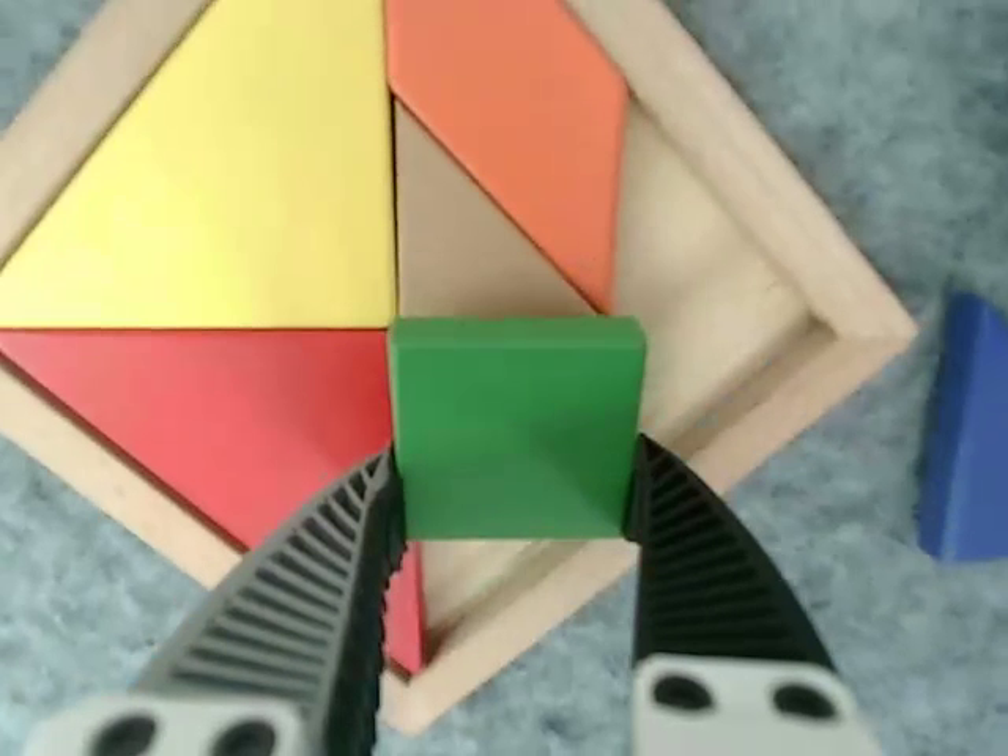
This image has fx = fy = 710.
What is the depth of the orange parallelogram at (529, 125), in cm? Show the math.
Actual size: about 2.5 cm
Edge pixels: (473, 179), (605, 55)
Size in pixels = sqrt((605 - 473)^2 + (179 - 55)^2) = 181 px
Distance = focal length * actual size / size in pixels = 710 * 2.5 / 181 = 9.8 cm
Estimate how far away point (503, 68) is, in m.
0.10
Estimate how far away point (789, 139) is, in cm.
11.1
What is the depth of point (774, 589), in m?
0.09
